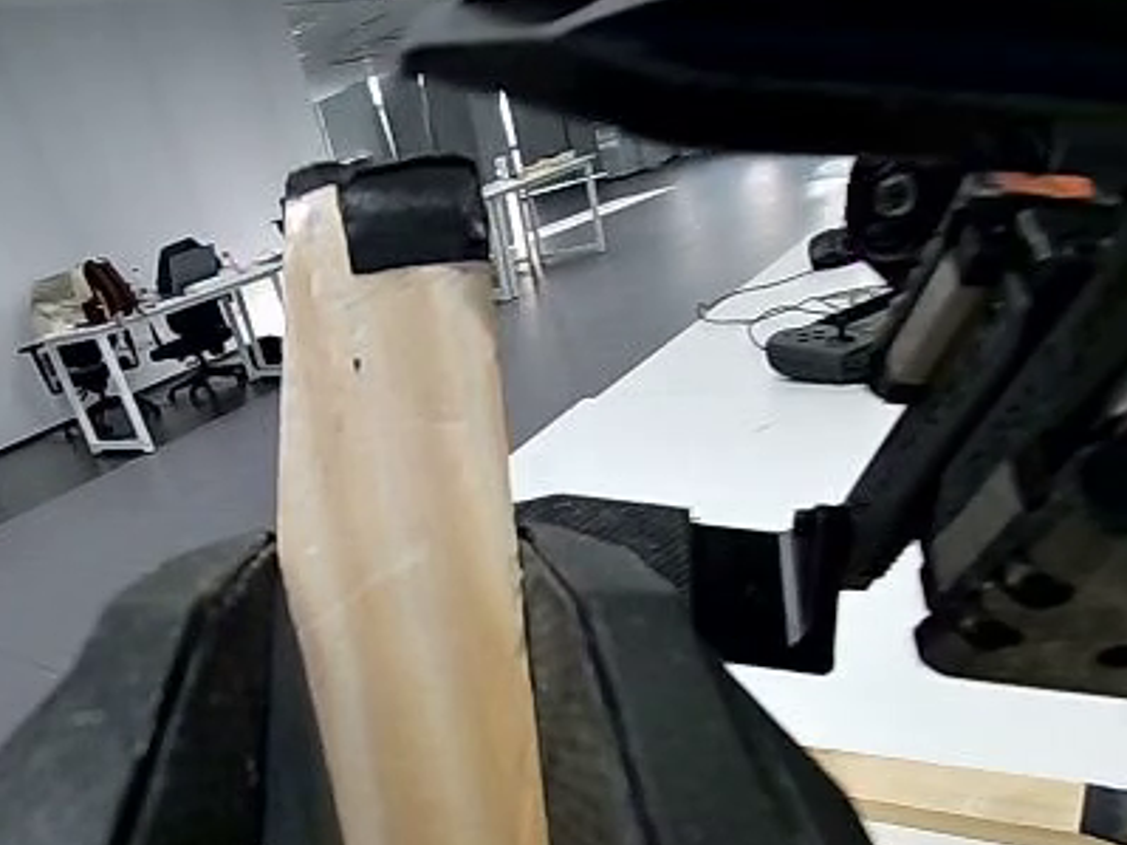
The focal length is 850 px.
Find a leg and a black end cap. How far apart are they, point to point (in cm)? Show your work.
Leg: at (394, 473), depth ~ 9.5 cm
Black end cap: at (410, 213), depth ~ 10.1 cm
Gap in the image plane ~ 3.1 cm
Depth gap = 10.1 - 9.5 = 0.6 cm
Total distance = sqrt(gap in the image plane**2 + depth gap**2) = sqrt(3.1**2 + 0.6**2) = 3.2 cm
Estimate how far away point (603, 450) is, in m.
0.775
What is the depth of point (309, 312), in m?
0.102
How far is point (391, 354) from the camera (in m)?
0.098
